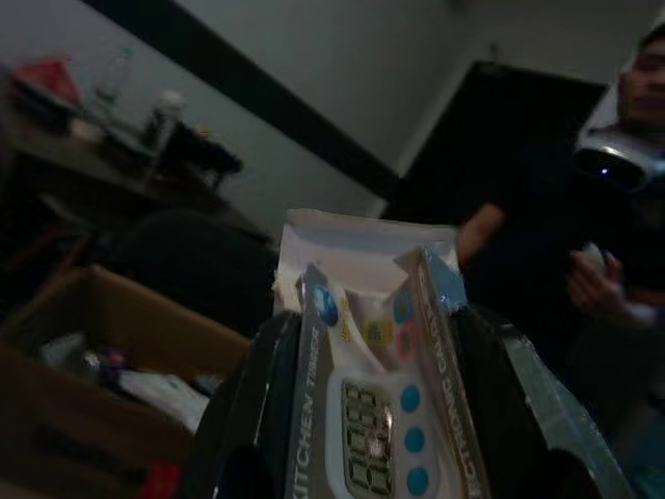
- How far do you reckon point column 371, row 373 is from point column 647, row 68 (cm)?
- 108.9 centimeters
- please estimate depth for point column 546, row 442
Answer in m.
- 0.064 meters
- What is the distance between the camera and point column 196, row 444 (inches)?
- 2.7 inches
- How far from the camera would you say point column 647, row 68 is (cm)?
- 88.7 centimeters
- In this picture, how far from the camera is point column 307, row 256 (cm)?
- 14.5 centimeters
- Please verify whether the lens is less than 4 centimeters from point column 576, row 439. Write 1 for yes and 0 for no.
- 0
